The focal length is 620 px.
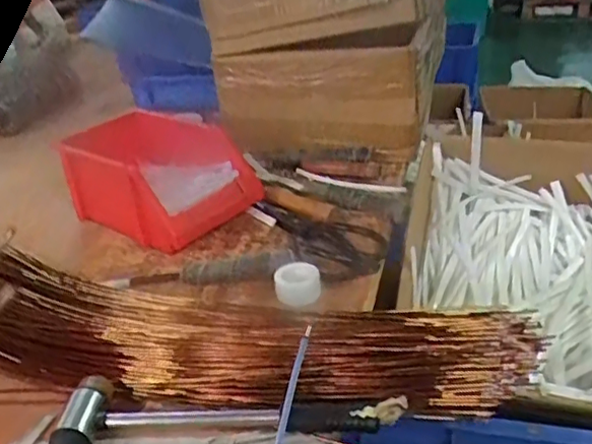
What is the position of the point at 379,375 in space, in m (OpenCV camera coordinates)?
(0.070, 0.129, 0.522)

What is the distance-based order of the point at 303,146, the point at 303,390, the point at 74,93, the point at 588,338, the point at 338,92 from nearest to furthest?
the point at 303,390
the point at 588,338
the point at 338,92
the point at 303,146
the point at 74,93

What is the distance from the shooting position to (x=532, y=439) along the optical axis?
0.593 meters

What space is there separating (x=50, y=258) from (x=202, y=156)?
9.02 inches

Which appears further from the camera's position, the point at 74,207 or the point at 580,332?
the point at 74,207

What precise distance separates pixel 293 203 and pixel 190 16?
430 millimetres

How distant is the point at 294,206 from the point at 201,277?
0.560ft

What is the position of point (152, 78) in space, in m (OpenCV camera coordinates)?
(-0.266, -0.266, 1.153)

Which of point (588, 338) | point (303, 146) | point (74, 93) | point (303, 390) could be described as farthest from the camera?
point (74, 93)

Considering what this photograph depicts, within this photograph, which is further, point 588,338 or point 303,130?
point 303,130

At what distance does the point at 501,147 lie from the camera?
2.511ft

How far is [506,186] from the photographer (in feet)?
2.757

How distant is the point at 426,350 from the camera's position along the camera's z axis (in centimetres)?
53.0

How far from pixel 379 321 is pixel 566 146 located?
35.8cm

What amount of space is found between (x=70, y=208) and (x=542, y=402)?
0.646m

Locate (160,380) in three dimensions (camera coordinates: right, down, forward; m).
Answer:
(-0.121, 0.142, 0.554)

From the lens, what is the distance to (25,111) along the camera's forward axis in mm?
1252

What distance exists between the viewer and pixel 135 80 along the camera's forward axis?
3.863 feet

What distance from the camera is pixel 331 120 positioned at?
2.902 ft

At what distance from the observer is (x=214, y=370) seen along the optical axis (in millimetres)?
550

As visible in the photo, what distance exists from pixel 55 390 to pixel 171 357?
4.32 inches

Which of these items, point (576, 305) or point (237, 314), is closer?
point (237, 314)

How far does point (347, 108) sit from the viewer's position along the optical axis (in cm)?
85.9
